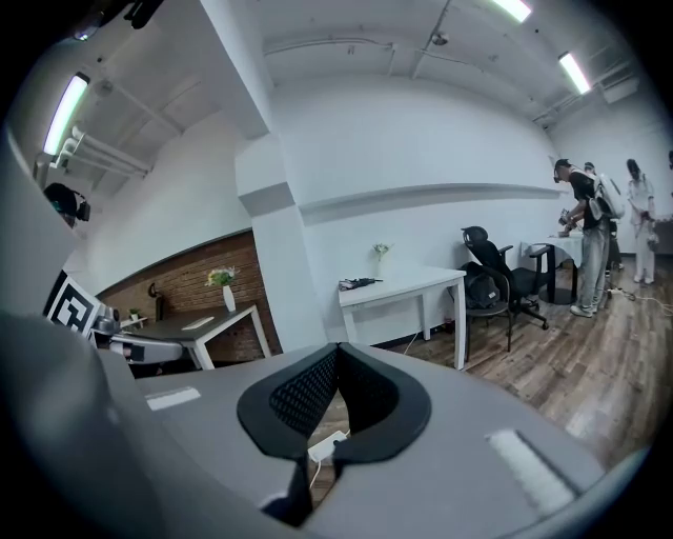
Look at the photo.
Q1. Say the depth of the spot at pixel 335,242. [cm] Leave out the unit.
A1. 140.9

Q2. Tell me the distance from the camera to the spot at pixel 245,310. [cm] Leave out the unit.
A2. 122.0

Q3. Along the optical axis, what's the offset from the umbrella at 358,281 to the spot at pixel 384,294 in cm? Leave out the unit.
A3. -26.0

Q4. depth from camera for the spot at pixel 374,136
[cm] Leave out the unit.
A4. 121.4

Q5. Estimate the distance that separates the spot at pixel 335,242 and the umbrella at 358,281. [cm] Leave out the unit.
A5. 46.7

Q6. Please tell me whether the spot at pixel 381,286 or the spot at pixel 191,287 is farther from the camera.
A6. spot at pixel 191,287

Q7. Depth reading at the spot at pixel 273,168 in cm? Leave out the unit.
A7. 103.9

